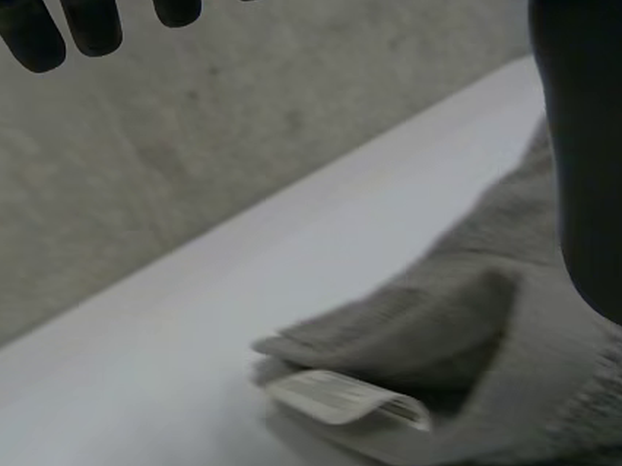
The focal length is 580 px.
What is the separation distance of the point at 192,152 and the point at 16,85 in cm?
19.8

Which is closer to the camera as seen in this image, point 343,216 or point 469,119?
point 343,216

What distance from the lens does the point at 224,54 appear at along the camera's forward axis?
0.669 meters

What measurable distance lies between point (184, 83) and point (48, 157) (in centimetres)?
17.3

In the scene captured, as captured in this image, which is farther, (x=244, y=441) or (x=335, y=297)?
(x=335, y=297)

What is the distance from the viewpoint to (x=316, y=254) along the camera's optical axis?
1.602 ft

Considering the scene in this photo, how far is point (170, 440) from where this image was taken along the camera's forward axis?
319 millimetres

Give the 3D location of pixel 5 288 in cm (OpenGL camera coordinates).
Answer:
(-31.0, -5.7, -55.9)

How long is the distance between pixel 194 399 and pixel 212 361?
3.9 cm

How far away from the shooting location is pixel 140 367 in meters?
0.411

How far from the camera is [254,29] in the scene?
68.9cm

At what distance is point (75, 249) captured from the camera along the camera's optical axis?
0.595 metres

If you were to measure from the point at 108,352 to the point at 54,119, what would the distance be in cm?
26.5

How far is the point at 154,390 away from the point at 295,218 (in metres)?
0.269

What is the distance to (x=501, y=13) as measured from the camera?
0.921 meters

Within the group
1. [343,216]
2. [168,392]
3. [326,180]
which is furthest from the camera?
[326,180]

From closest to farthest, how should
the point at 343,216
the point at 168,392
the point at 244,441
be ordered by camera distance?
the point at 244,441 → the point at 168,392 → the point at 343,216

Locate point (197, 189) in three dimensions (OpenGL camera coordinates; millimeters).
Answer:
(-133, 52, -664)

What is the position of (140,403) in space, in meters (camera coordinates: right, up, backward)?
(-0.110, -0.111, -0.367)

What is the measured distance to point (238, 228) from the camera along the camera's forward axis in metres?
0.640

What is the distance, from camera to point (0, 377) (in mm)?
490

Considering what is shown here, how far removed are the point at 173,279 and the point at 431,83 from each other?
1.645 ft

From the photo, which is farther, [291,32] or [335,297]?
[291,32]
